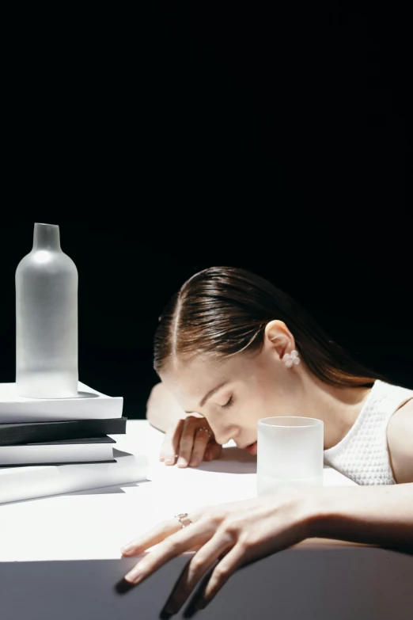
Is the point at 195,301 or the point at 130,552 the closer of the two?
the point at 130,552

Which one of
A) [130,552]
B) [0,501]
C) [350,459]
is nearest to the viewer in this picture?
[130,552]

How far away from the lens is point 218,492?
3.97 feet

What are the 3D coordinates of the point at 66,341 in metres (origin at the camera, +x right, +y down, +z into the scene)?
(-0.27, 0.06, 1.25)

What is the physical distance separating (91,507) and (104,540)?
158 millimetres

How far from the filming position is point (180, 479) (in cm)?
131

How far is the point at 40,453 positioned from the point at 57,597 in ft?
1.03

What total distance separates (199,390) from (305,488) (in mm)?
479

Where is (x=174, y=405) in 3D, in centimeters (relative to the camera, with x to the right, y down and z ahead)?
(-9, 28, 186)

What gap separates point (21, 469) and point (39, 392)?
17 cm

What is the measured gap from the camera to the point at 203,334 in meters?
1.48

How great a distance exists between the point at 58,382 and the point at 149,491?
27 centimetres

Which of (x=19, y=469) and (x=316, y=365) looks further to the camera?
(x=316, y=365)

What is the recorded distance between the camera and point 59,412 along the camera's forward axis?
116 centimetres

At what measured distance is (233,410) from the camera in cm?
143

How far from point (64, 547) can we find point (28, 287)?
51cm

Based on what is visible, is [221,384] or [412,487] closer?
[412,487]

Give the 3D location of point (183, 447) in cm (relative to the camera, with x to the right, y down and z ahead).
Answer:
(-5, 32, 147)

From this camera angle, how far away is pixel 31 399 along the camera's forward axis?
1175 mm

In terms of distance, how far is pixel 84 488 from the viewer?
1.18 meters

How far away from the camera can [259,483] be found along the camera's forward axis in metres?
1.14

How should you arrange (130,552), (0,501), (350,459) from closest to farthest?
(130,552)
(0,501)
(350,459)

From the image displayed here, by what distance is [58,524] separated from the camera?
1.00m
